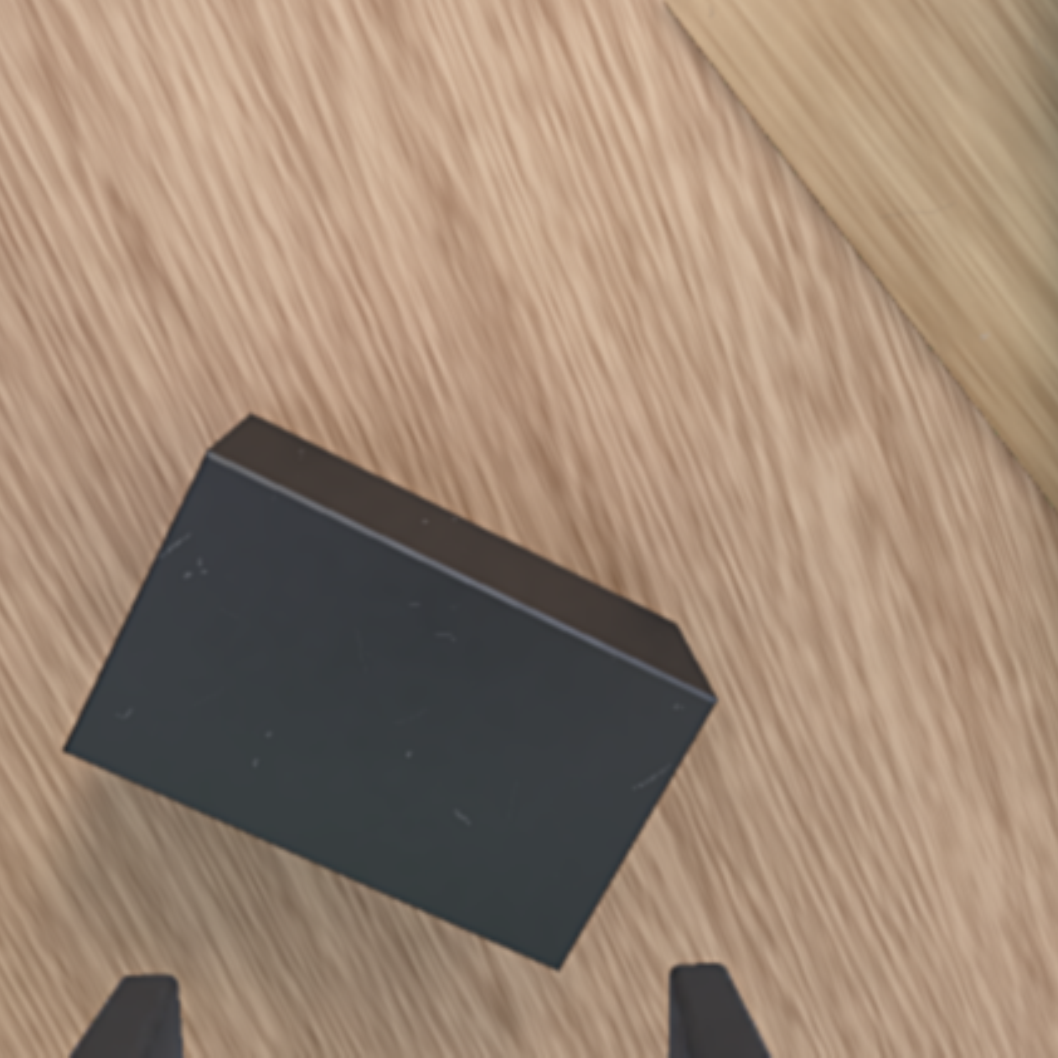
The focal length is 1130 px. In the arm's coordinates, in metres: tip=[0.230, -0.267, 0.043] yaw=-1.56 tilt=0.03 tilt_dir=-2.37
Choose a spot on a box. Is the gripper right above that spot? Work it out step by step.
Box: at (393, 694)
Spot straight below the gripper: (440, 730)
Offset right in the picture ~ -0.010 m
Offset up in the picture ~ 0.008 m
Picture right, in the arm's axes = (cos(yaw), sin(yaw)) = (cos(-1.56), sin(-1.56)) = (0.011, -1.000)
Picture up, in the arm's axes = (-sin(yaw), cos(yaw)) = (1.000, 0.011)
Move = offset right * picture right + offset up * picture up = -0.010 * (0.011, -1.000) + 0.008 * (1.000, 0.011) = (0.008, 0.010) m
Target = tip + move = (0.230, -0.267) + (0.008, 0.010) = (0.238, -0.257) m
Distance to move = sqrt(0.008**2 + 0.010**2) = 0.013 m
Lined up (within 0.02 m)? 0.013 < 0.02, so yes
